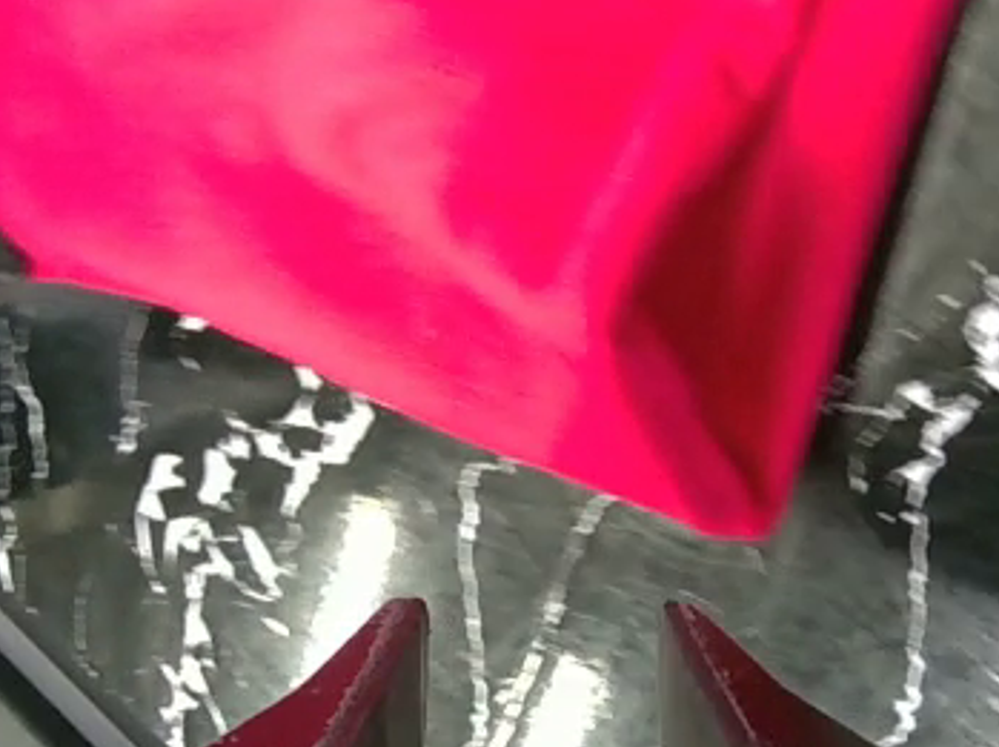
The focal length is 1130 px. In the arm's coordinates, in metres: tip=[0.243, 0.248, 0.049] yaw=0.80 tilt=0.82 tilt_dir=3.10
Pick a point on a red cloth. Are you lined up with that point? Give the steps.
Red cloth: pixel (499, 95)
Spot straight below the gripper: (692, 535)
Gap right in the picture ≈ -0.019 m
Gap up in the picture ≈ 0.068 m
Picture right, in the arm's axes = (cos(yaw), sin(yaw)) = (cos(0.80), sin(0.80)) = (0.697, 0.717)
Picture up, in the arm's axes = (-sin(yaw), cos(yaw)) = (-0.717, 0.697)
Move = gap right · picture right + gap up · picture up = -0.019 · (0.697, 0.717) + 0.068 · (-0.717, 0.697) = (-0.062, 0.034) m
New position = tip + move = (0.243, 0.248) + (-0.062, 0.034) = (0.181, 0.282) m
Distance to move = √((-0.062)² + 0.034²) = 0.071 m
Lined up (within 0.02 m)? 0.071 ≥ 0.02, so no
